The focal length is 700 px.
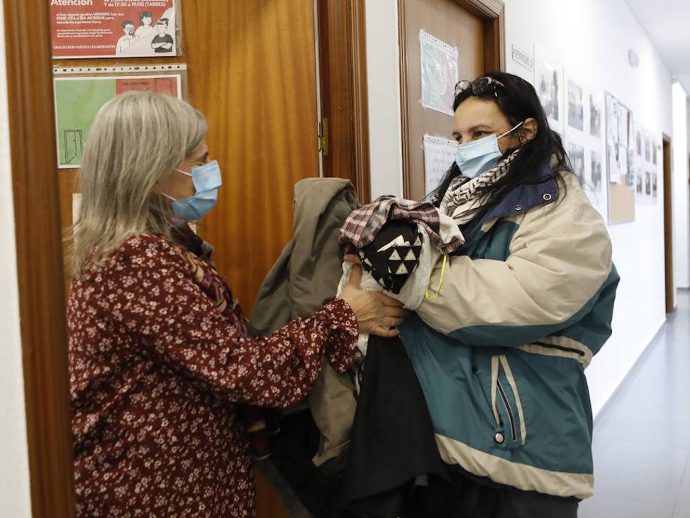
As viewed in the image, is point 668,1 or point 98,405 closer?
point 98,405

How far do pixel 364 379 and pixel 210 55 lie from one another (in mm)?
1150

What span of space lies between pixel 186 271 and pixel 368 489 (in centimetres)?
50

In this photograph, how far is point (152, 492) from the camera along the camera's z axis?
48.8 inches

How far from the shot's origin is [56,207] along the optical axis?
2.85 ft

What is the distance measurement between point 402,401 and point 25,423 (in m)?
0.65

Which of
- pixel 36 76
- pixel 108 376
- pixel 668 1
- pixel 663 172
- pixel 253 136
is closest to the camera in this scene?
pixel 36 76

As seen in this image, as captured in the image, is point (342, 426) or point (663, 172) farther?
point (663, 172)

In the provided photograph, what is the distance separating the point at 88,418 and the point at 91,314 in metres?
0.18

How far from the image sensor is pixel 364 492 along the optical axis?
4.04 feet

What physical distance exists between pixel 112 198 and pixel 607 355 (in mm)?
4209

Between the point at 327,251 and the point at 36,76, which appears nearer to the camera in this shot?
the point at 36,76

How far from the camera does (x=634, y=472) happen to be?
3606mm

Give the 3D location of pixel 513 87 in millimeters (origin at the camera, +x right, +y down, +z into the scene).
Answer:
(368, -375, 1518)

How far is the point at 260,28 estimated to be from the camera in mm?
1998

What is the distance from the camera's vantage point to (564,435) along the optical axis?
51.6 inches

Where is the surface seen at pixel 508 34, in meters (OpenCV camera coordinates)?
(0.72, -0.99, 3.07)

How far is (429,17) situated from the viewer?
98.1 inches

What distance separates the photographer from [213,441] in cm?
132

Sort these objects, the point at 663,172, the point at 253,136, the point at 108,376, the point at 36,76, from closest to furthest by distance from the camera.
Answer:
the point at 36,76 < the point at 108,376 < the point at 253,136 < the point at 663,172

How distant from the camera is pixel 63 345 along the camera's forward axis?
0.88 metres

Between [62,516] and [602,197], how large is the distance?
441cm

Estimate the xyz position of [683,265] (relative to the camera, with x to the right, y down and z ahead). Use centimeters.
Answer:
(534, 11, 1086)
